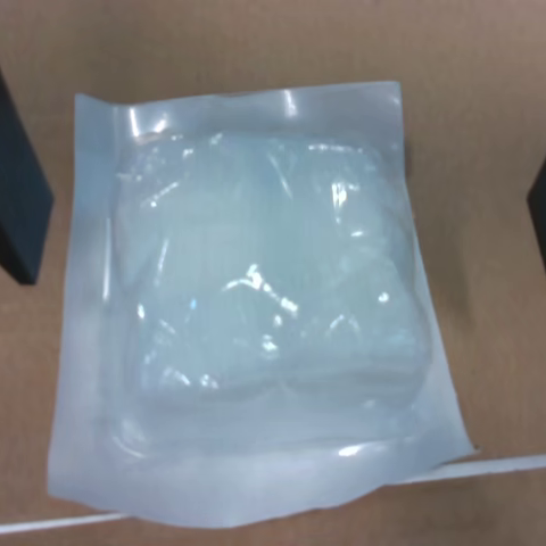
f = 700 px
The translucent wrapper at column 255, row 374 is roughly 69 mm across.
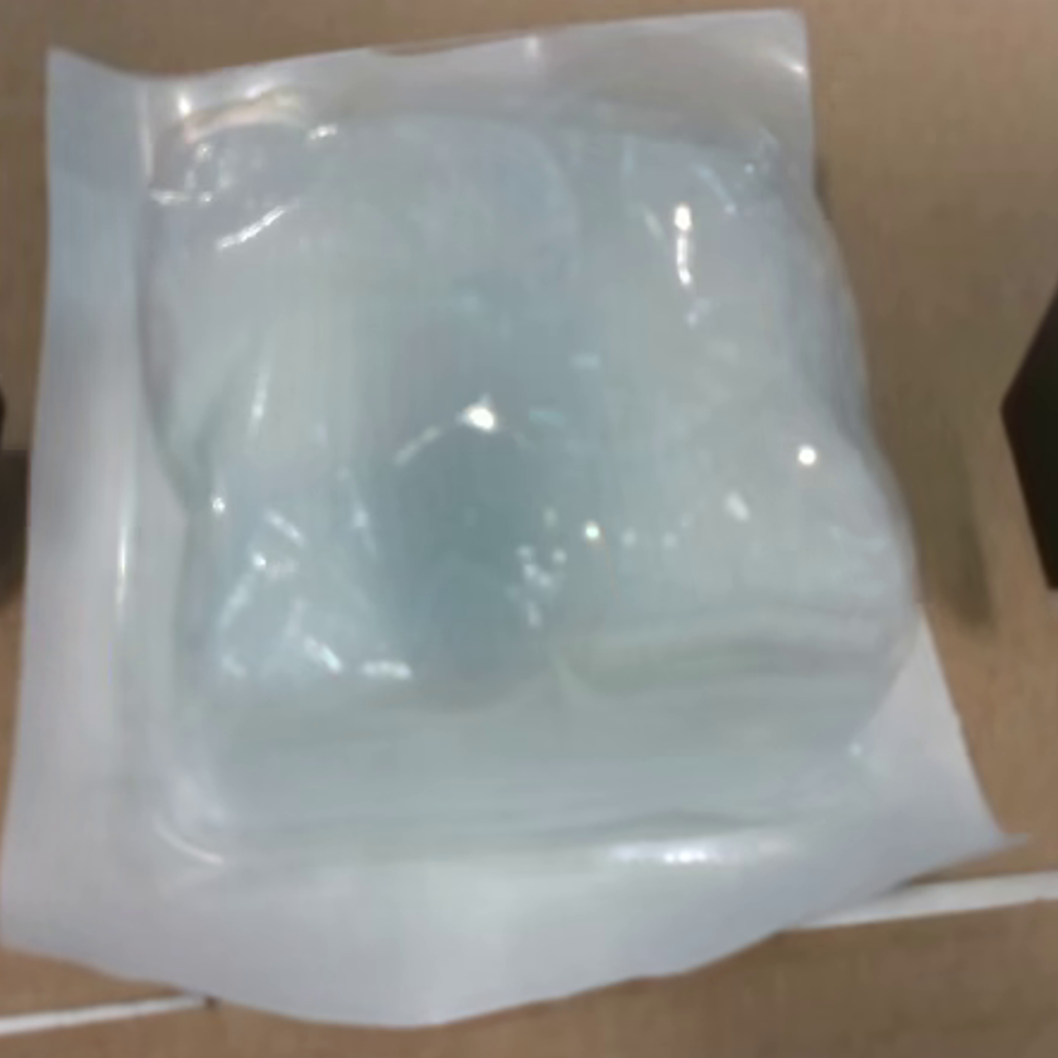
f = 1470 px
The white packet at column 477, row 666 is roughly 65 mm across.
